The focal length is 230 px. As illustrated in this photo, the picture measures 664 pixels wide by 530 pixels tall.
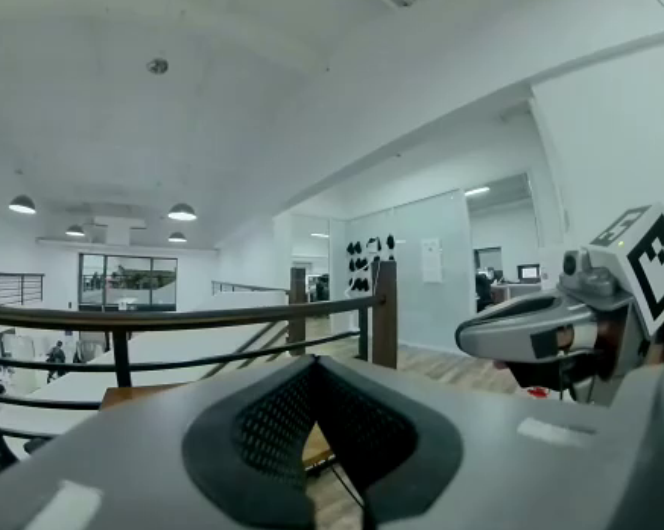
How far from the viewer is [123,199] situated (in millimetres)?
3783

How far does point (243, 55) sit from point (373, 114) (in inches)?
63.79

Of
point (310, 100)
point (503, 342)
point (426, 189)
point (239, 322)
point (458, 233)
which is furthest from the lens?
point (426, 189)

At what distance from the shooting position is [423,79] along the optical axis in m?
1.33

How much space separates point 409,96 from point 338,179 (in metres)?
1.05

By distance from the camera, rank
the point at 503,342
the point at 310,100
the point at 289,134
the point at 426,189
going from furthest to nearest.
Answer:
the point at 426,189
the point at 289,134
the point at 310,100
the point at 503,342

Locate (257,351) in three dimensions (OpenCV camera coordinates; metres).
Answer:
(-0.373, 0.448, 1.101)

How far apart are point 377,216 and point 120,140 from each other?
15.253 feet

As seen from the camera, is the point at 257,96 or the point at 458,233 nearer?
the point at 257,96

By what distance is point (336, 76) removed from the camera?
79.92 inches

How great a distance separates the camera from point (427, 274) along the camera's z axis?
347.2 cm

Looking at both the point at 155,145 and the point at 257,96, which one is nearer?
the point at 257,96

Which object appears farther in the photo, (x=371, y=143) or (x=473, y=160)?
(x=473, y=160)

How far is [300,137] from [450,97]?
1.84 m

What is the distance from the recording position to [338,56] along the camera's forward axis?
2.00 meters

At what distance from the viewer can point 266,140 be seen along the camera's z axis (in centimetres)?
325.1

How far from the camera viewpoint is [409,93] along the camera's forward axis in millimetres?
1430

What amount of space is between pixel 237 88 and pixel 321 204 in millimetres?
2599

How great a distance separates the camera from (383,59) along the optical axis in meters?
1.57

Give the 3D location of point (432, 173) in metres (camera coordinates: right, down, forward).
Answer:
(1.605, -1.418, 3.341)

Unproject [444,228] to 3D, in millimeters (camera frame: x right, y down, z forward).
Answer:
(1701, -532, 3281)

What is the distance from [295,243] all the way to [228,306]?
1983mm

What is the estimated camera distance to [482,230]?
4.23 meters
